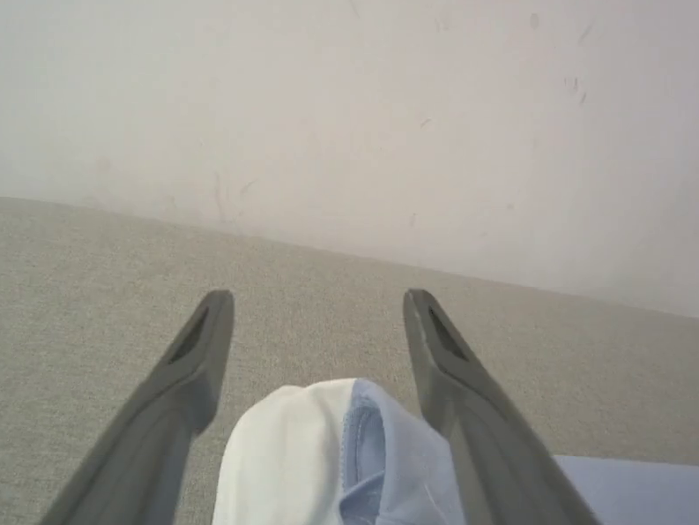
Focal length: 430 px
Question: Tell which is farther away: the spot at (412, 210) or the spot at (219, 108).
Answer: The spot at (412, 210).

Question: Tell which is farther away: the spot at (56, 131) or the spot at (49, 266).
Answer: The spot at (56, 131).

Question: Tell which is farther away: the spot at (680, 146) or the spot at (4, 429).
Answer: The spot at (680, 146).

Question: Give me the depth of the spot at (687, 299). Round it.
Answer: 0.73 m.

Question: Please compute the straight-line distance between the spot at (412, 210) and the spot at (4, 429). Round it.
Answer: 0.49 m.

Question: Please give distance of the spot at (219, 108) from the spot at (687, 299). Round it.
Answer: 0.78 m.

